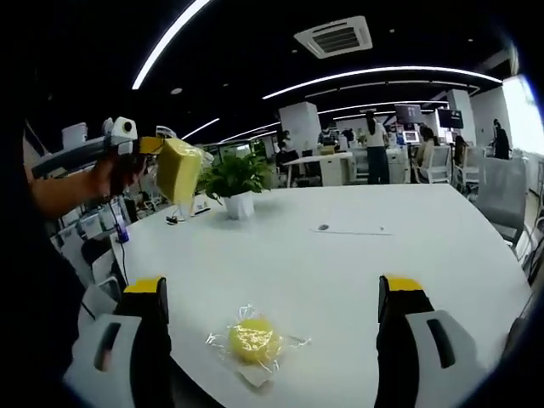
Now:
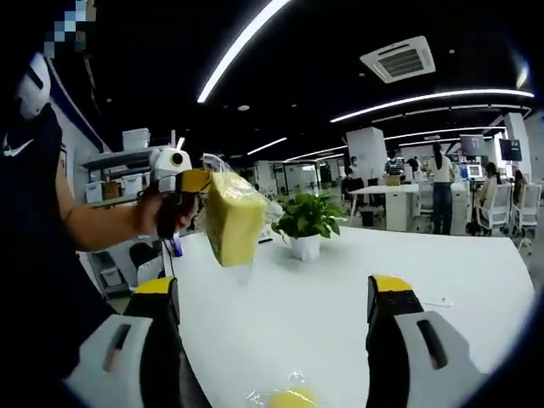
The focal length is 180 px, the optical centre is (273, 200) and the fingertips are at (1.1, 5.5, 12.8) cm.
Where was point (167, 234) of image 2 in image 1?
[117, 192]
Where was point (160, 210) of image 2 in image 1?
[111, 172]
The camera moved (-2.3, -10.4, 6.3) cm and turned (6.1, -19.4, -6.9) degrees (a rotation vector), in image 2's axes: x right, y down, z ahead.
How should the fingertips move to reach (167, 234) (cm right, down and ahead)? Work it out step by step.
In image 1: (117, 192)
Lens distortion: too large to triangulate
Depth by eye ~ 27.8 cm
Right of the camera ~ -19.1 cm
Down from the camera ~ 6.0 cm
Offset = (right, down, depth) - fingertips = (-19.1, 6.0, 27.8) - (1.1, 5.5, 12.8) = (-20.2, 0.5, 15.0) cm
Would the fingertips close on that exact spot? no
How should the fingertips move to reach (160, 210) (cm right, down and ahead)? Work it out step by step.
In image 1: (111, 172)
Lens distortion: too large to triangulate
Depth by eye ~ 27.6 cm
Right of the camera ~ -20.3 cm
Down from the camera ~ 1.7 cm
Offset = (right, down, depth) - fingertips = (-20.3, 1.7, 27.6) - (1.1, 5.5, 12.8) = (-21.4, -3.8, 14.8) cm
Would the fingertips close on that exact spot? no
